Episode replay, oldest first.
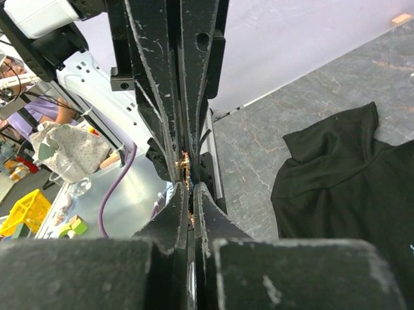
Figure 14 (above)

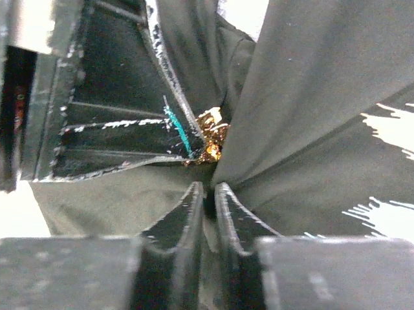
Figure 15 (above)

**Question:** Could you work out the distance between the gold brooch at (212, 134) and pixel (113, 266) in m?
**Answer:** about 0.116 metres

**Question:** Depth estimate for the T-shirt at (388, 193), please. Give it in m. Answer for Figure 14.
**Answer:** about 0.360 metres

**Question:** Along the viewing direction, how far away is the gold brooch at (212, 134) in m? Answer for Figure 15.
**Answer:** about 0.151 metres

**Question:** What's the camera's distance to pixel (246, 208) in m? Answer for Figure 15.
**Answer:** about 0.104 metres

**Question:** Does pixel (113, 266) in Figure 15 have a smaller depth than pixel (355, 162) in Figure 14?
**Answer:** yep

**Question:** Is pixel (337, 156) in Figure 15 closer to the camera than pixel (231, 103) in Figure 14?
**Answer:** yep

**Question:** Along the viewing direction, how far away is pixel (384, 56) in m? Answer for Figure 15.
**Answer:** about 0.159 metres

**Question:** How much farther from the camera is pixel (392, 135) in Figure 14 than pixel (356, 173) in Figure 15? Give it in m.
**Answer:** 0.273 metres

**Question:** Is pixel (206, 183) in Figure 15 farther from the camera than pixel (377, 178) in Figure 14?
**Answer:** nope

